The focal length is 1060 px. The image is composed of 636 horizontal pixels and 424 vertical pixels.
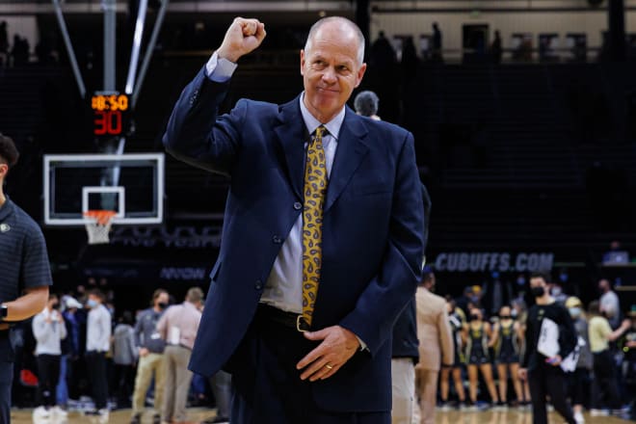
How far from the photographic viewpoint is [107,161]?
15211 mm

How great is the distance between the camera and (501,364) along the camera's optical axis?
58.7ft

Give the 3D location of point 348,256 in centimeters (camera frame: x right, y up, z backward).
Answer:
(9, -14, -323)

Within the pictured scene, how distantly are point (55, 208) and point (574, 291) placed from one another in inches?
461

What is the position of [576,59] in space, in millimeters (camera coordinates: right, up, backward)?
(8047, 4750, -32938)

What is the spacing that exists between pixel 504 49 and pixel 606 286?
15593 millimetres

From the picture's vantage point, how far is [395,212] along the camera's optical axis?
3.33 meters

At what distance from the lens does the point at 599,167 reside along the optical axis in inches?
947

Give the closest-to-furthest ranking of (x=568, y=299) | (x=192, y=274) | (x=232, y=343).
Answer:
(x=232, y=343), (x=568, y=299), (x=192, y=274)

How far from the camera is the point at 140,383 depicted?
1475 cm

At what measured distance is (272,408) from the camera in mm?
3197

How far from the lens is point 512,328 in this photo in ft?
59.0

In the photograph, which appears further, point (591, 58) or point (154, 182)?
point (591, 58)

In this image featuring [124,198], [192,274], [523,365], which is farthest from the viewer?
[192,274]

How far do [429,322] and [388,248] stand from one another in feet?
21.9

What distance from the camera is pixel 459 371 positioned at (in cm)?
1797

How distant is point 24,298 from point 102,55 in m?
28.1

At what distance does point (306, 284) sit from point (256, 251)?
18 centimetres

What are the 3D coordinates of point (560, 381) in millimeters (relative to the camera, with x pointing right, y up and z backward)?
(2526, -1763, -11039)

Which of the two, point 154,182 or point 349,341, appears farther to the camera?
point 154,182

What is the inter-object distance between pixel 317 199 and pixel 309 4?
32.0m

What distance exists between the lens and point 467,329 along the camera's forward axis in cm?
1788

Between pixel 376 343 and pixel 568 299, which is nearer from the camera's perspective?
pixel 376 343
